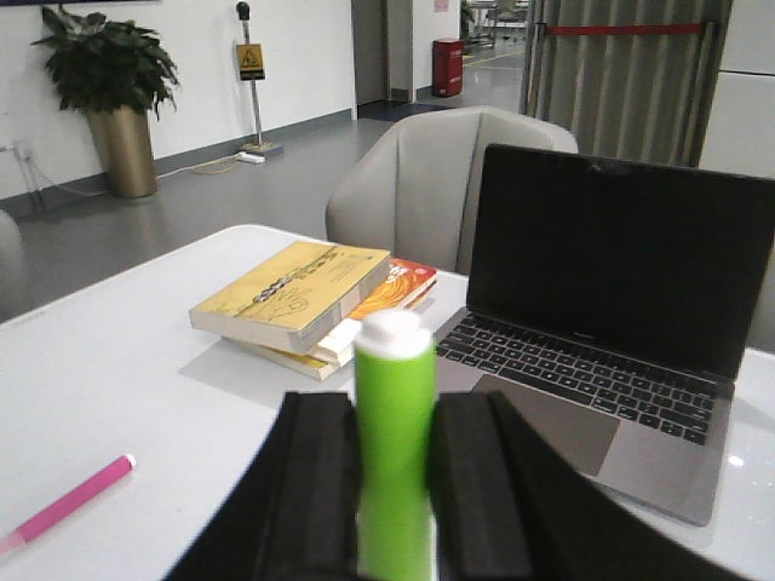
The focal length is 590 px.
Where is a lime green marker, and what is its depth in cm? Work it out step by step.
Pixel: (394, 347)
Edges: (361, 445), (426, 445)
Size in the image = 426 - 361 = 65 px
Real size ≈ 1.2 cm
Depth = focal length · real size / size in the image = 590 · 1.2 / 65 = 10.9 cm
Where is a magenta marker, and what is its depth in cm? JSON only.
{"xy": [26, 533], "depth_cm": 44.5}
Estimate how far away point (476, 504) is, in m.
0.086
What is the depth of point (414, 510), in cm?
11.0
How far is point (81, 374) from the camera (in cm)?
64.5
